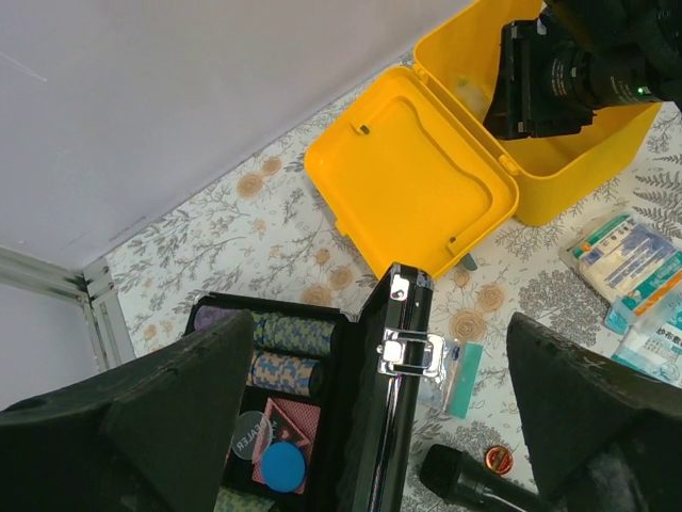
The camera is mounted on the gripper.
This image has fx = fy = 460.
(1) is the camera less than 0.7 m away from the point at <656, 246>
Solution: Yes
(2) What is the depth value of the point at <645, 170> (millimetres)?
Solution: The camera is 477 mm from the point at <645, 170>.
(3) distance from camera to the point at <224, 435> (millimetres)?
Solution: The point at <224, 435> sits about 124 mm away.
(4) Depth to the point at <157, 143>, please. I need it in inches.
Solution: Depth: 23.5 in.
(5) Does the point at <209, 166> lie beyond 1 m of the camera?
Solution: No
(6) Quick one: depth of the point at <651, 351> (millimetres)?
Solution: I'd say 416 mm.
